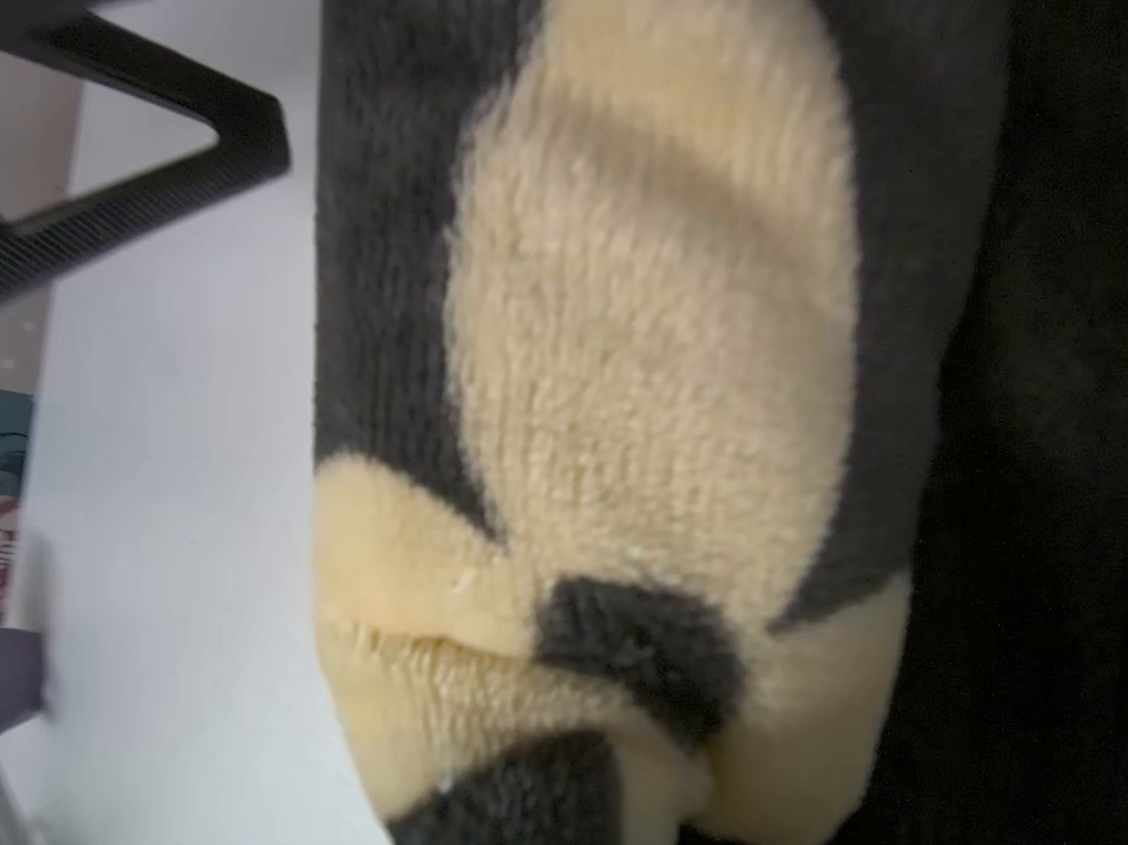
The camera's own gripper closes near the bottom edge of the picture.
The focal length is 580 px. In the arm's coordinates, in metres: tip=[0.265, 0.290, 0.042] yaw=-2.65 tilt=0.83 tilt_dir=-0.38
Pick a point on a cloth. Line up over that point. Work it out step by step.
Cloth: pixel (628, 437)
Spot straight below the gripper: (661, 772)
Gap right in the image: about 0.031 m, ignoring height (the point only appears left of the landing spot because of the viewpoint)
Gap up in the image: about 0.051 m
Image right, in the arm's axes = (cos(yaw), sin(yaw)) = (cos(-2.65), sin(-2.65)) = (-0.882, -0.472)
Image up, in the arm's axes = (-sin(yaw), cos(yaw)) = (0.472, -0.882)
Move = gap right * image right + gap up * image up = 0.031 * (-0.882, -0.472) + 0.051 * (0.472, -0.882) = (-0.003, -0.060) m
Target = tip + move = (0.265, 0.290) + (-0.003, -0.060) = (0.262, 0.230) m
Length of the move = sqrt((-0.003)^2 + (-0.060)^2) = 0.060 m
Lined up to begin with (within 0.02 m)? 0.060 >= 0.02, so no
